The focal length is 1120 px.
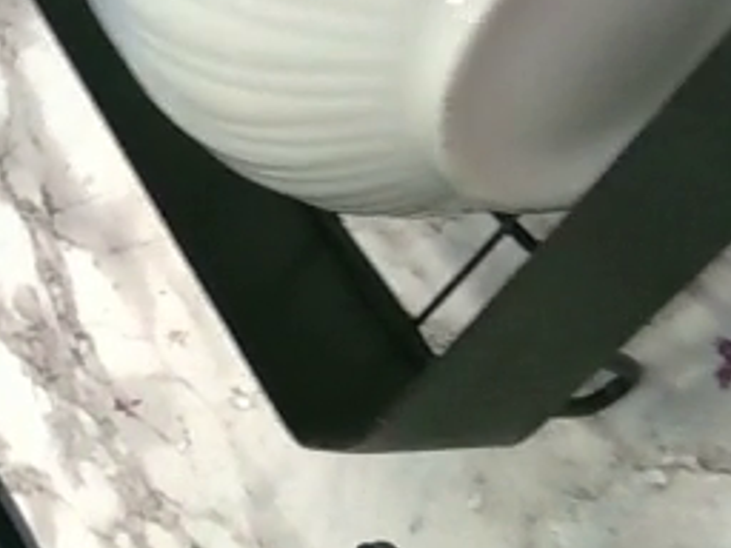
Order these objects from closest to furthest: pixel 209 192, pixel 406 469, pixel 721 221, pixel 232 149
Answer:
pixel 232 149, pixel 721 221, pixel 209 192, pixel 406 469

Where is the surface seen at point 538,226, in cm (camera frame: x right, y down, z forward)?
(3.5, -0.9, 24.8)

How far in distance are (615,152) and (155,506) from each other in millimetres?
216

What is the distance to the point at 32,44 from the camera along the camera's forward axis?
41.3 cm

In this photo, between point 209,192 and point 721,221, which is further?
point 209,192

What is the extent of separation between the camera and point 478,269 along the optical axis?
26.2 centimetres

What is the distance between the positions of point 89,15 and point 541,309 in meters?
0.155

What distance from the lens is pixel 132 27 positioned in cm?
16.5

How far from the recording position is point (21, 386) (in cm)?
40.6

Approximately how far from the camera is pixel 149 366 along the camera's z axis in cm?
34.9

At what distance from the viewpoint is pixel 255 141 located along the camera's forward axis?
167 millimetres

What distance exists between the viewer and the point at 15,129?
42.0 cm

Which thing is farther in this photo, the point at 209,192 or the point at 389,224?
the point at 389,224

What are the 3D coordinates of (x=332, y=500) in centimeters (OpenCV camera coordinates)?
(-0.9, 5.9, 28.8)

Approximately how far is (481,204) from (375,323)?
9.6 cm

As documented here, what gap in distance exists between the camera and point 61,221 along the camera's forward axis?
1.287 feet

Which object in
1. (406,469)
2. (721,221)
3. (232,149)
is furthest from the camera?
(406,469)

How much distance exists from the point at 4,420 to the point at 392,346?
0.214m

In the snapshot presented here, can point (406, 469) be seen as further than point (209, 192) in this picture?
Yes

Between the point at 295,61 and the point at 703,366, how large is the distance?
11.2cm

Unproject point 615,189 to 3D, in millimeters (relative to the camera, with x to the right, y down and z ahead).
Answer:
(33, -11, 162)

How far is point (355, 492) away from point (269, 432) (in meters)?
0.036

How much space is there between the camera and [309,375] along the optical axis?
0.223 meters
